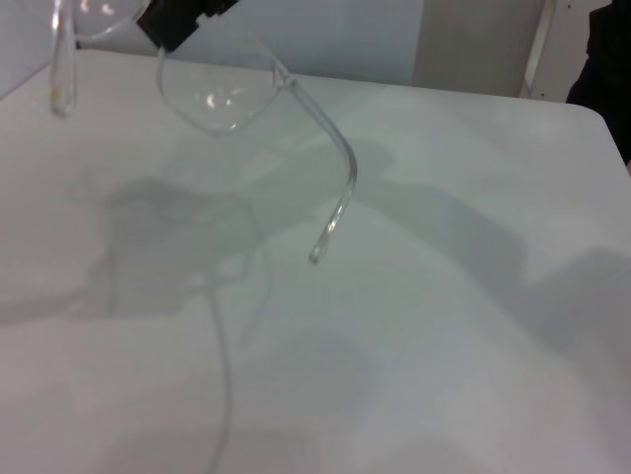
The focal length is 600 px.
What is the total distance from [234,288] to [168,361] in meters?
0.068

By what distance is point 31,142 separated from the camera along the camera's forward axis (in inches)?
19.85

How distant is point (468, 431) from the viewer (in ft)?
1.035

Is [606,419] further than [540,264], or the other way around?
[540,264]

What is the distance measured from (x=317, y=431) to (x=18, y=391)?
15.5cm

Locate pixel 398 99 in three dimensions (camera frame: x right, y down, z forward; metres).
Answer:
(0.094, -0.146, 0.628)

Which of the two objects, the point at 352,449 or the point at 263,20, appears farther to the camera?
the point at 263,20

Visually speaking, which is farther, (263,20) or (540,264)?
(263,20)

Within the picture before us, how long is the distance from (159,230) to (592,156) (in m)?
0.392

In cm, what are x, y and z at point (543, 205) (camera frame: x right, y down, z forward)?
(18.8, -2.7, 48.5)

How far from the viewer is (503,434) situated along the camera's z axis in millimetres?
316

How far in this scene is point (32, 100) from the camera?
1.843ft

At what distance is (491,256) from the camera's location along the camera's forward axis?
1.413 ft

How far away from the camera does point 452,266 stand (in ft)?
1.378

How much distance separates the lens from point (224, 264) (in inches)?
15.68

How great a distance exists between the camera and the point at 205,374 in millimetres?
326

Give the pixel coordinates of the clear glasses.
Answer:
(251, 94)

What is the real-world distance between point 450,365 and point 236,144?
28.0 cm
